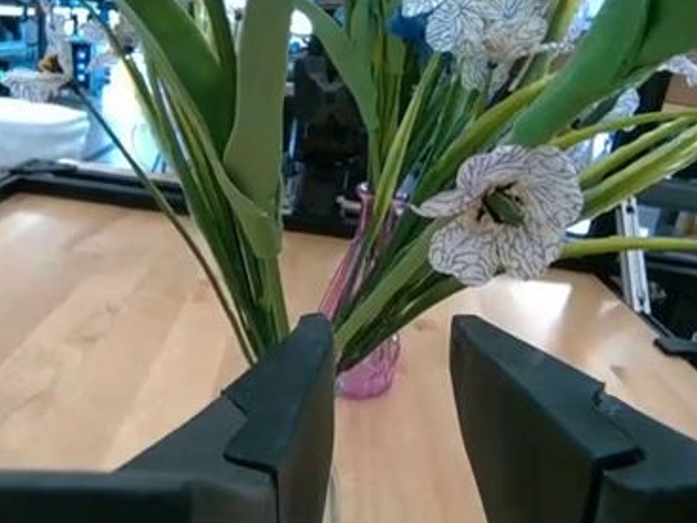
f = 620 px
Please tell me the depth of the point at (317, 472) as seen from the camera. Roughly 84 mm from the viewpoint.
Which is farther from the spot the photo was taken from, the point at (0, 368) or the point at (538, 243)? The point at (0, 368) lies farther out.
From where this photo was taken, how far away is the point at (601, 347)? Roughly 611 mm from the viewpoint.
